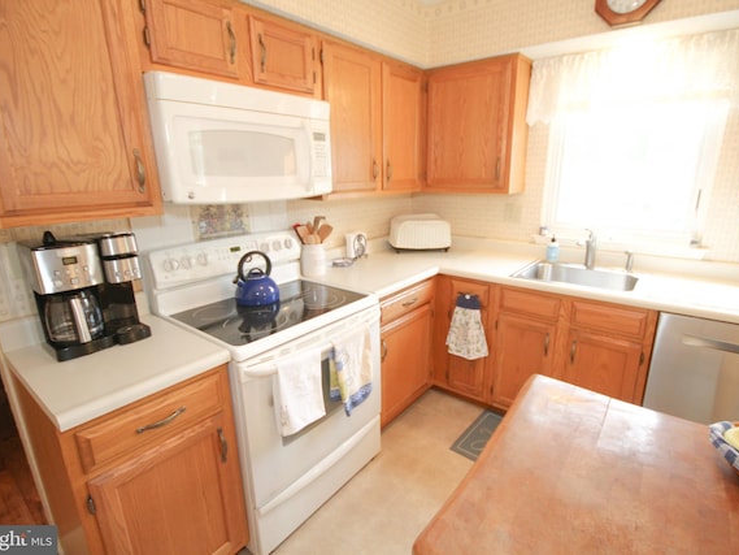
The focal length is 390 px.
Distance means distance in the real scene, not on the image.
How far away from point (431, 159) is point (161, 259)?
1.82m

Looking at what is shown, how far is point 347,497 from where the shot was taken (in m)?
1.85

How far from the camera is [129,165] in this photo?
4.45 ft

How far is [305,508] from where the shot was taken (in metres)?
1.69

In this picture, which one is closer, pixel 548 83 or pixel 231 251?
pixel 231 251

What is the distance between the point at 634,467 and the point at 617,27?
1988 mm

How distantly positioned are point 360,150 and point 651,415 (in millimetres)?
1804

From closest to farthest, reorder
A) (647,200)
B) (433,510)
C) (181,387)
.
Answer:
(181,387)
(433,510)
(647,200)

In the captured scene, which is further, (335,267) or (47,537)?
(335,267)

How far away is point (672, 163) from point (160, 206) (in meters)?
2.60

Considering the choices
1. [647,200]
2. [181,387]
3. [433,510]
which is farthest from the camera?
[647,200]

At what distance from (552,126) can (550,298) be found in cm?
117

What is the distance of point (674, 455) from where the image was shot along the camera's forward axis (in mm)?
857

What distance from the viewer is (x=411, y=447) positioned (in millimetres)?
2147

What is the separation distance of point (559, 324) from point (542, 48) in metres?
1.54

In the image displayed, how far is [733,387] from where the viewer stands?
1.60 meters

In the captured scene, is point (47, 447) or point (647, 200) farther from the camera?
point (647, 200)

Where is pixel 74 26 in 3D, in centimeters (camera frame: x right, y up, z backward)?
(-87, 74, -119)

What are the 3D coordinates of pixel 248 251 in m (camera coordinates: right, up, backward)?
(-0.58, 0.12, -1.90)

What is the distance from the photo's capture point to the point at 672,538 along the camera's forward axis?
2.19 feet

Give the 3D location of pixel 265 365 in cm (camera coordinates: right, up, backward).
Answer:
(-36, -31, -138)

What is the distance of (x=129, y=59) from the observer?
51.3 inches

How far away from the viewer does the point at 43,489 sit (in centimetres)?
152
